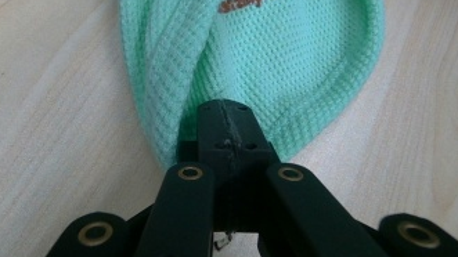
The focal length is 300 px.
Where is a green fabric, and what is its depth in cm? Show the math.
Pixel: (252, 18)
Edges: (125, 53), (377, 53)
Apparent span = 377 - 125 = 252 px
Physical span ≈ 9.7 cm
Distance = focal length × physical span / apparent span = 300 × 9.7 / 252 = 11.5 cm
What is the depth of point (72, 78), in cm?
11.2
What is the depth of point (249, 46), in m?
0.11
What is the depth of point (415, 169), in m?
0.12
